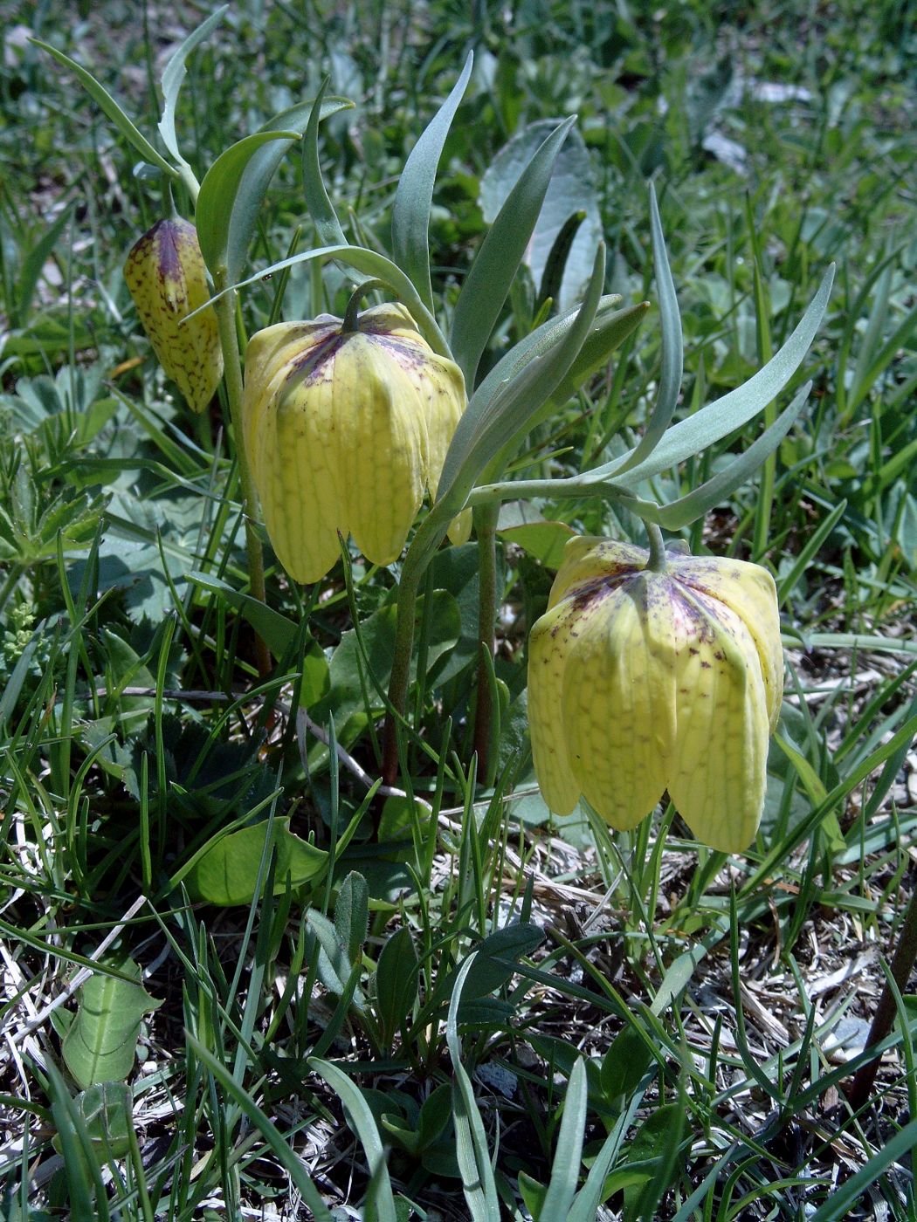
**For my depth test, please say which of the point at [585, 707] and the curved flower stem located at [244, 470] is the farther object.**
the curved flower stem located at [244, 470]

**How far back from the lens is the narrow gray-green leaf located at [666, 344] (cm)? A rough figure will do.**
about 23 cm

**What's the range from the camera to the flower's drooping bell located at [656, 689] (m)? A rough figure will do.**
about 0.22 m

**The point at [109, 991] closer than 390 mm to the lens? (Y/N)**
Y

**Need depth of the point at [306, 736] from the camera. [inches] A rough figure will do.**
about 11 in

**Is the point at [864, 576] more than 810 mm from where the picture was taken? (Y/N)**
N

